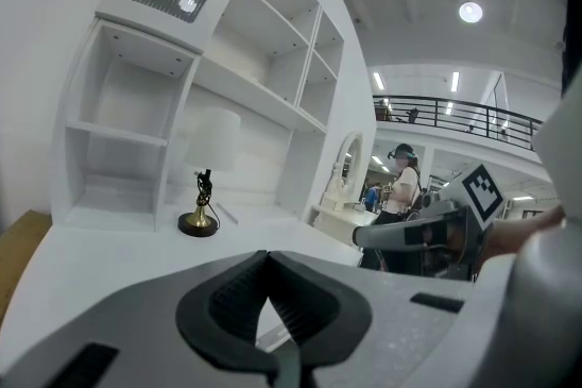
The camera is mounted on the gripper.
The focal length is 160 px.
Prompt: How about the lampshade, does it exceed 6 centimetres across? (Y/N)
Response: Y

